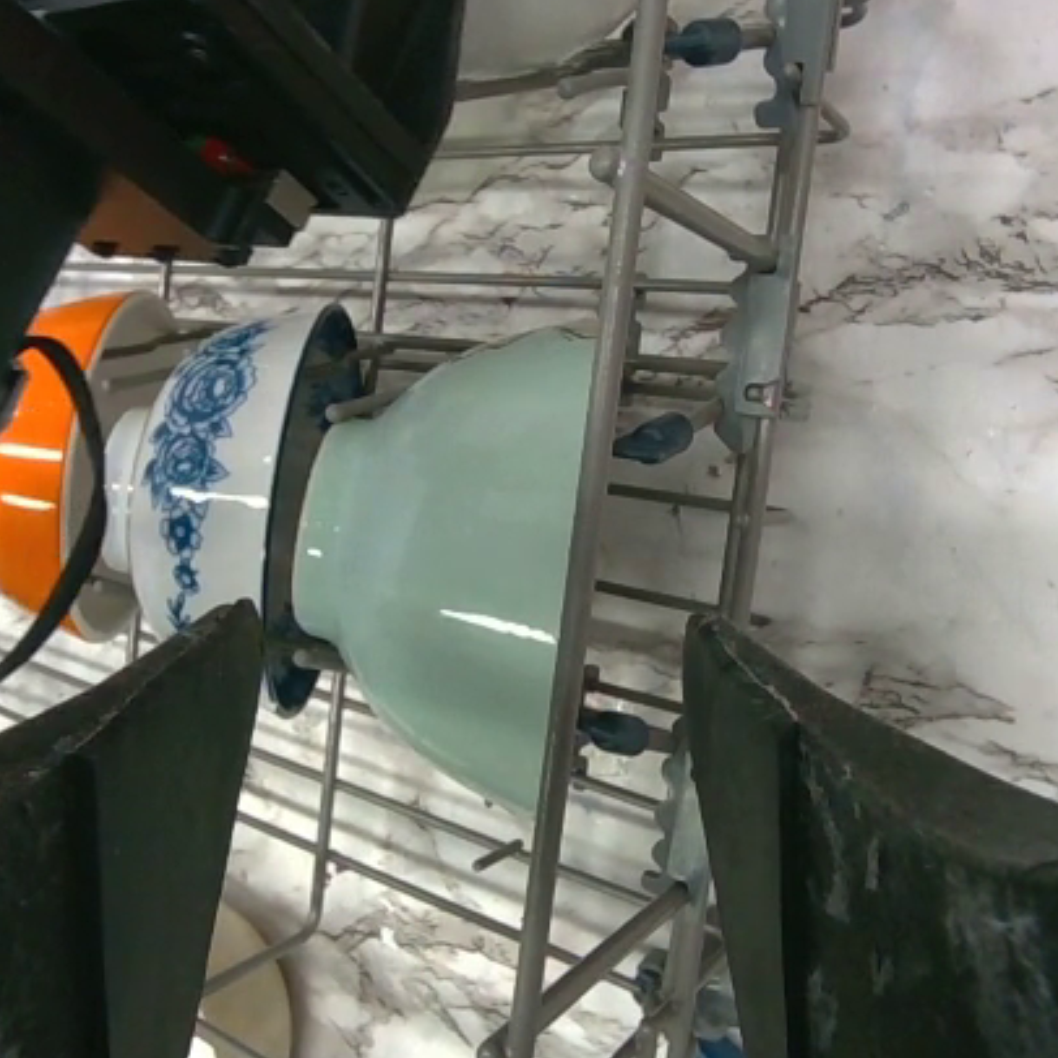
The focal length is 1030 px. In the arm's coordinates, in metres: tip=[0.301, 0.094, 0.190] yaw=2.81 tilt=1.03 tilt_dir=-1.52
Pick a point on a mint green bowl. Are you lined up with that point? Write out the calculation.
Mint green bowl: at (446, 561)
Going straight down, the gripper lands at: (812, 591)
Error right in the picture ≈ -0.036 m
Error up in the picture ≈ 0.011 m
Picture right, in the arm's axes = (cos(yaw), sin(yaw)) = (cos(2.81), sin(2.81)) = (-0.946, 0.326)
Picture up, in the arm's axes = (-sin(yaw), cos(yaw)) = (-0.326, -0.946)
Move = error right × picture right + error up × picture up = -0.036 × (-0.946, 0.326) + 0.011 × (-0.326, -0.946) = (0.030, -0.022) m
Goal = tip + move = (0.301, 0.094) + (0.030, -0.022) = (0.331, 0.072) m
Length of the move = √(0.030² + (-0.022)²) = 0.037 m
Lined up (within 0.02 m)? 0.037 ≥ 0.02, so no
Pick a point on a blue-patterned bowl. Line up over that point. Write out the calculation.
Blue-patterned bowl: at (212, 470)
Going straight down, the gripper lands at: (812, 591)
Error right in the picture ≈ -0.104 m
Error up in the picture ≈ 0.034 m
Picture right, in the arm's axes = (cos(yaw), sin(yaw)) = (cos(2.81), sin(2.81)) = (-0.946, 0.326)
Picture up, in the arm's axes = (-sin(yaw), cos(yaw)) = (-0.326, -0.946)
Move = error right × picture right + error up × picture up = -0.104 × (-0.946, 0.326) + 0.034 × (-0.326, -0.946) = (0.087, -0.066) m
Goal = tip + move = (0.301, 0.094) + (0.087, -0.066) = (0.388, 0.028) m
Length of the move = √(0.087² + (-0.066)²) = 0.109 m
Already lined up (within 0.02 m)? 0.109 ≥ 0.02, so no
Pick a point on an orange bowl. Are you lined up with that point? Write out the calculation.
Orange bowl: at (29, 509)
Going straight down, the gripper lands at: (812, 591)
Error right in the picture ≈ -0.186 m
Error up in the picture ≈ 0.028 m
Picture right, in the arm's axes = (cos(yaw), sin(yaw)) = (cos(2.81), sin(2.81)) = (-0.946, 0.326)
Picture up, in the arm's axes = (-sin(yaw), cos(yaw)) = (-0.326, -0.946)
Move = error right × picture right + error up × picture up = -0.186 × (-0.946, 0.326) + 0.028 × (-0.326, -0.946) = (0.167, -0.087) m
Goal = tip + move = (0.301, 0.094) + (0.167, -0.087) = (0.468, 0.007) m
Length of the move = √(0.167² + (-0.087)²) = 0.188 m
Lined up (within 0.02 m)? 0.188 ≥ 0.02, so no
